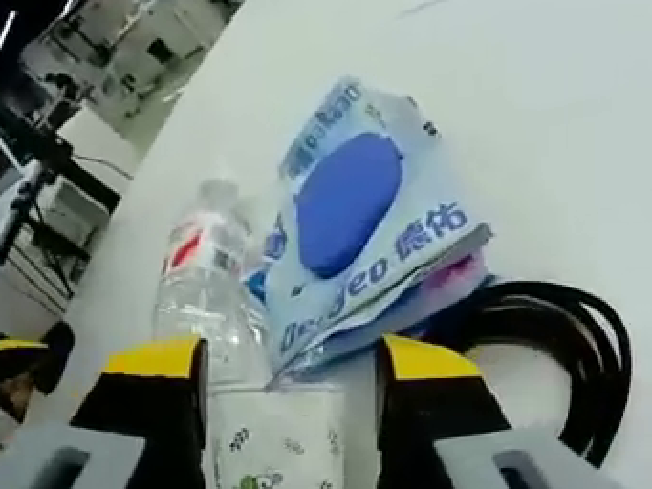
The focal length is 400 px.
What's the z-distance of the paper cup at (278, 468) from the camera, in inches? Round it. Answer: Approximately 6 in
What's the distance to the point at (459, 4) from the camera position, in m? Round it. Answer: Approximately 0.31 m
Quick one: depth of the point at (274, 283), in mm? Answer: Approximately 221 mm
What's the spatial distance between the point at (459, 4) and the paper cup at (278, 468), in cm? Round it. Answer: Approximately 38 cm
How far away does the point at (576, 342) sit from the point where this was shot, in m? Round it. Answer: Approximately 0.15 m
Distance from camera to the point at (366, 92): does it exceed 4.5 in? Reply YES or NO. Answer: YES
